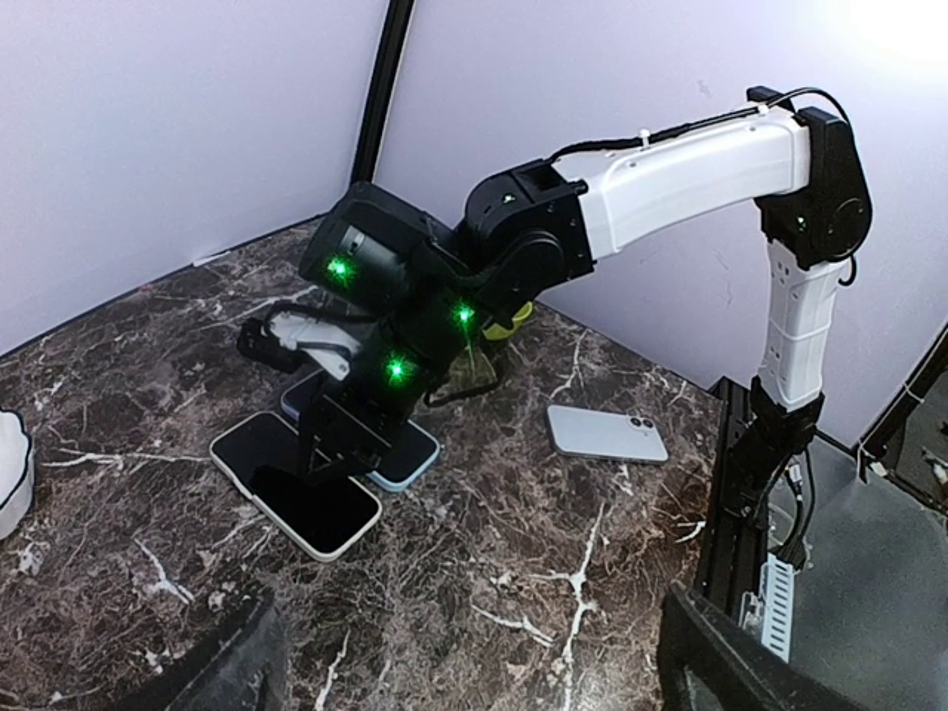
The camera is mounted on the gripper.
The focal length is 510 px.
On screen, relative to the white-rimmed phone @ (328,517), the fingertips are lower.
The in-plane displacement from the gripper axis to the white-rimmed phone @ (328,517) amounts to 110 mm to the left and 182 mm down.
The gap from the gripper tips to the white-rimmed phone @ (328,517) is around 315 mm.
